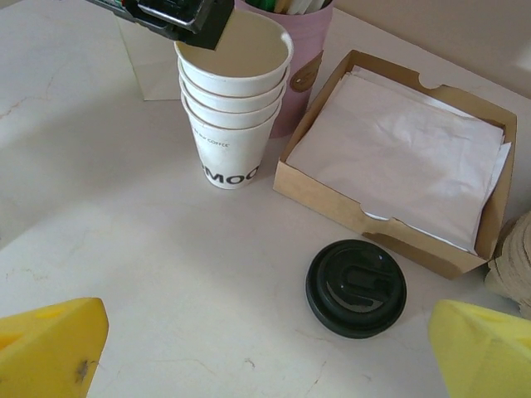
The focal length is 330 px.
Suppose the planner flips the frame vertically. Which side, right or left, holds the black lid? Answer: right
Sorting the image centre and the black lid by x ascending, which comes first, the object or the centre? Answer: the centre
After a vertical flip of this frame, where would the cardboard box seen at (398, 166) appear: left or right? Answer: right
